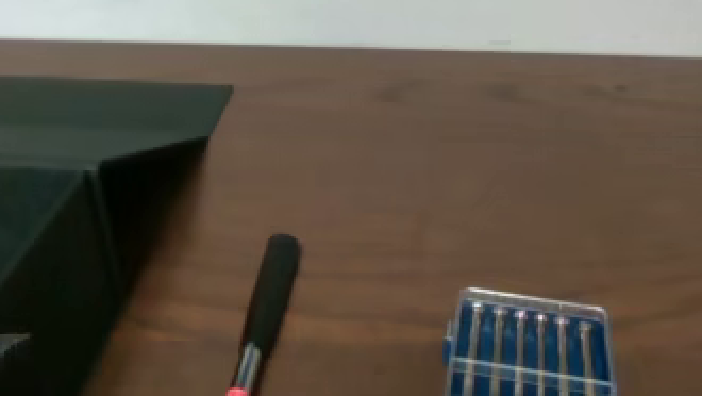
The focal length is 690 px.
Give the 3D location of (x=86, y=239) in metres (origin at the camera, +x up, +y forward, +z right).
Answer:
(-0.018, 0.310, -0.117)

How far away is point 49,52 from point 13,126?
138 mm

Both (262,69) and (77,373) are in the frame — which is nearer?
(77,373)

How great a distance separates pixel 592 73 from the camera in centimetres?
58.5

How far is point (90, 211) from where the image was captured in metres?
0.313

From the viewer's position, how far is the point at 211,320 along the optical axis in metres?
0.343

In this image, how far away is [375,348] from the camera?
1.081 ft

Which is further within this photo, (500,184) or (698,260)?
(500,184)

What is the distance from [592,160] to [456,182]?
0.102m

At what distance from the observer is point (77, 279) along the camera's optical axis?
0.302 meters

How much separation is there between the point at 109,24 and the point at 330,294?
39.8cm

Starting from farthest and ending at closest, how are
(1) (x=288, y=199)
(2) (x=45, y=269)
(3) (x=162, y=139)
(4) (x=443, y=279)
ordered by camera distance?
(3) (x=162, y=139) → (1) (x=288, y=199) → (4) (x=443, y=279) → (2) (x=45, y=269)

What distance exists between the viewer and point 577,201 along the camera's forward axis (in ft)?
1.410

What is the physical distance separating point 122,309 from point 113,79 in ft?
0.911

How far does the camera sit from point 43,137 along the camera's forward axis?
19.01 inches

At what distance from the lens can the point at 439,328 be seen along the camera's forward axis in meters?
0.340

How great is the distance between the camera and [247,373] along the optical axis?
305mm

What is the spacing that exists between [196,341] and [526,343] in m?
0.154

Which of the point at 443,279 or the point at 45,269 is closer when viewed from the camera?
the point at 45,269

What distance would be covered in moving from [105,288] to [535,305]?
20.8 centimetres

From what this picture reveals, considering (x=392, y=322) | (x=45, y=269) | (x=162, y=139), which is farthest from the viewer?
(x=162, y=139)

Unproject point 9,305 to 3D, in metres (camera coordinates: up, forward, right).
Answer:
(-0.038, 0.250, -0.121)

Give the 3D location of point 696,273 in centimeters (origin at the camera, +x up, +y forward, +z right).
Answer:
(-4.1, 37.4, 18.8)
